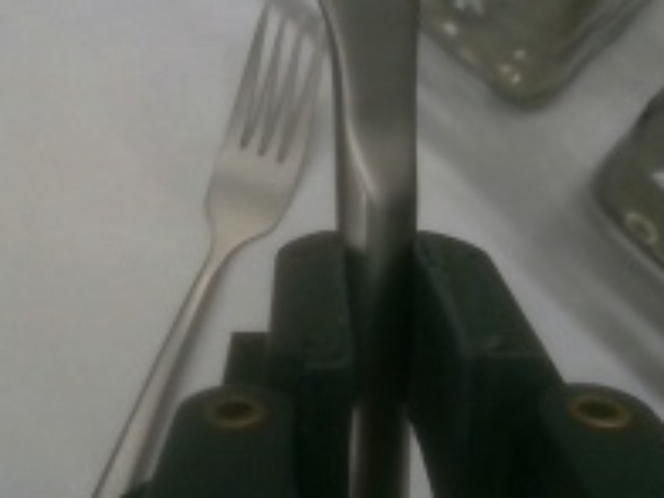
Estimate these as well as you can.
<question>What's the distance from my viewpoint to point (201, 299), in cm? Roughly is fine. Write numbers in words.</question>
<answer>twenty centimetres</answer>
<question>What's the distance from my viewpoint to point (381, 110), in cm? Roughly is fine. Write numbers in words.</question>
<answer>eight centimetres</answer>
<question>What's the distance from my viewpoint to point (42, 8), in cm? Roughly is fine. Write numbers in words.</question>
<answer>twenty-three centimetres</answer>
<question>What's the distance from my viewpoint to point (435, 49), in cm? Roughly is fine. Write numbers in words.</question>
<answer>twenty-one centimetres</answer>
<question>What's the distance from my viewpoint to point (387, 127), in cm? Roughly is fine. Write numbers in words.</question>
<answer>eight centimetres</answer>
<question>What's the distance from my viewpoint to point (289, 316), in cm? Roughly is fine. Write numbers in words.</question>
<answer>eight centimetres</answer>
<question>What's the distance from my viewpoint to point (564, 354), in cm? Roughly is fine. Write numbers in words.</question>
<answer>nineteen centimetres</answer>
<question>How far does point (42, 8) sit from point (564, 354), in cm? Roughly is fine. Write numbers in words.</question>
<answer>nineteen centimetres</answer>
